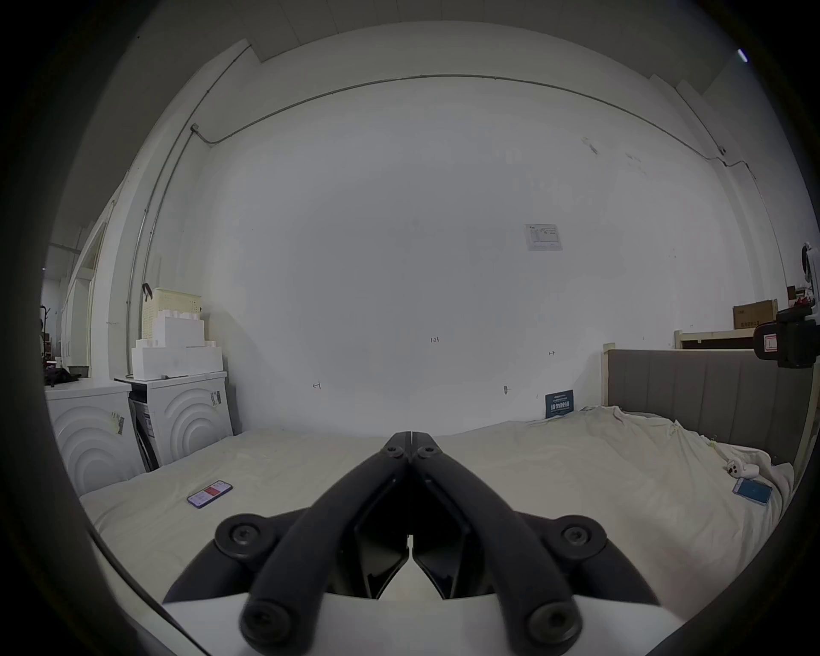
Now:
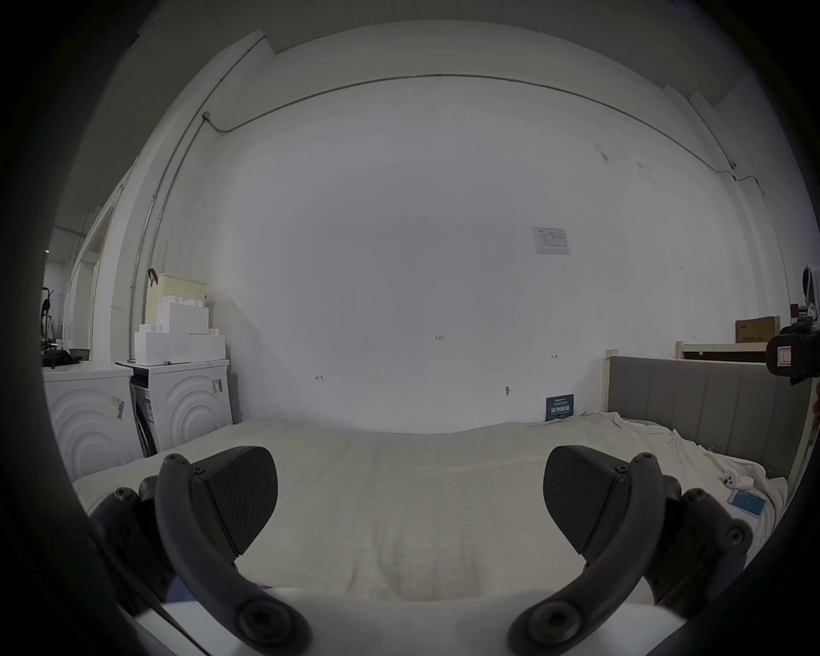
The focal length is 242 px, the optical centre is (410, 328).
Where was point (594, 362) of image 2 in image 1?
[592, 357]
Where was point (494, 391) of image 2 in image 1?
[492, 391]
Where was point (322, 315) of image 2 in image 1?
[316, 323]
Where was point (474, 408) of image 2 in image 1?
[473, 408]
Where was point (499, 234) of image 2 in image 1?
[490, 233]
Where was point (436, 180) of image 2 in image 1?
[425, 182]
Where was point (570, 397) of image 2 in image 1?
[570, 393]
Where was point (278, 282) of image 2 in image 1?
[272, 292]
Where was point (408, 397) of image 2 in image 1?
[406, 401]
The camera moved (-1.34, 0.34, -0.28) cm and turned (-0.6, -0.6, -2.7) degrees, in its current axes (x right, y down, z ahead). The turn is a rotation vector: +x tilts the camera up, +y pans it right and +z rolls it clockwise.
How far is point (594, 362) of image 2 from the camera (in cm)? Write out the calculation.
Match in image 1: (592, 357)
Lens distortion: too large to triangulate
Depth by eye ~ 110.6 cm
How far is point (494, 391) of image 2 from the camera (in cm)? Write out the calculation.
Match in image 1: (492, 391)
Lens distortion: small
Without the rotation = (492, 391) rotated by (0.6, 0.6, 2.7) degrees = (492, 392)
Parallax in x = 492 - 494 = -2 px, too small to triangulate
Depth by eye ~ 115.3 cm
